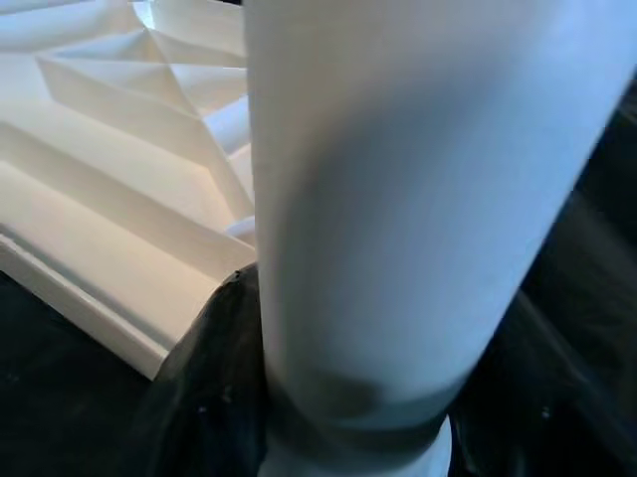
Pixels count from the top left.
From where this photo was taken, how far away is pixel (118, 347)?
approximately 13.7 centimeters

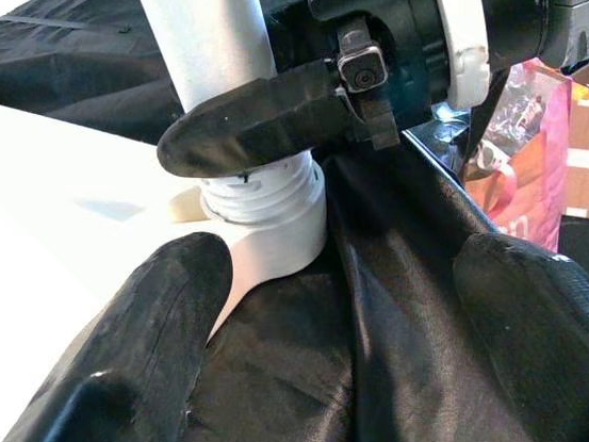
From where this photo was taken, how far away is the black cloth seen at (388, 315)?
approximately 14.3 centimeters

